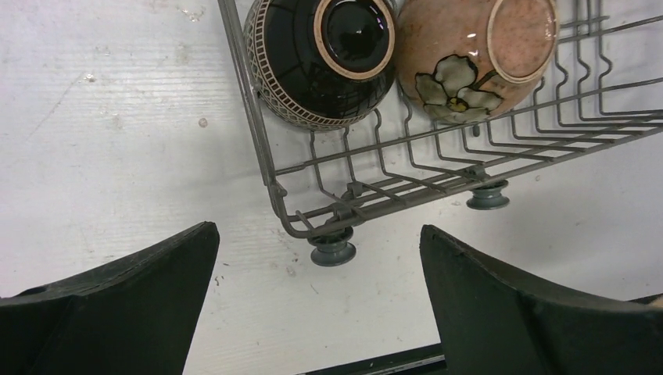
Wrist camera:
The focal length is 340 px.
In camera coordinates, the dark patterned bowl @ (329,58) has a depth of 194 mm.
Comparing the spot at (231,216) and the brown flowered bowl @ (469,54), the more distant object is the spot at (231,216).
Measured point to point, the spot at (274,83) and the dark patterned bowl @ (329,58) are 41 mm apart.
The camera's distance to the spot at (76,318) comes out to 68 mm.
Comparing how far the spot at (649,240) and the spot at (466,82) are from the camera, the nearer is the spot at (466,82).
